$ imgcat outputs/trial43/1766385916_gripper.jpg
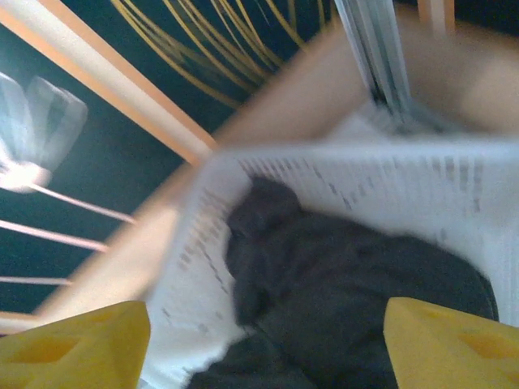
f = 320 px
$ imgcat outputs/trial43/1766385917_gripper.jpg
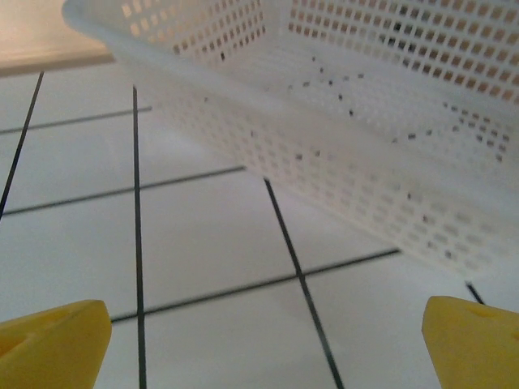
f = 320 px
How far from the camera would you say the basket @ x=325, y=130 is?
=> 13.5 centimetres
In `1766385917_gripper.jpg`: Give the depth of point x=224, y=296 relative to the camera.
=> 19.6 centimetres
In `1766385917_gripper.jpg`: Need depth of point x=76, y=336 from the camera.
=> 7.9 centimetres
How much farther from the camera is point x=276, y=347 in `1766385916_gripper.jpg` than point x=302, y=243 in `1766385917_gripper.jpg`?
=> 6.9 centimetres
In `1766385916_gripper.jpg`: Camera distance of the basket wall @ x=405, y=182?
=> 32.4 centimetres
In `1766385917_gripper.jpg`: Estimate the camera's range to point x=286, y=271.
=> 20.5 centimetres
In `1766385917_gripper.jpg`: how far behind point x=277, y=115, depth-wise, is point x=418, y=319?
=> 4.2 centimetres
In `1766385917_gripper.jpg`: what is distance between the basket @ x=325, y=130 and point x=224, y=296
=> 11.8 centimetres
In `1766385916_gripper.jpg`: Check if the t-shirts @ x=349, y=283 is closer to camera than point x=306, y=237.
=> yes
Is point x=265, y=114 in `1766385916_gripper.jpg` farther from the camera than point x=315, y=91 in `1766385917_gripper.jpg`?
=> yes
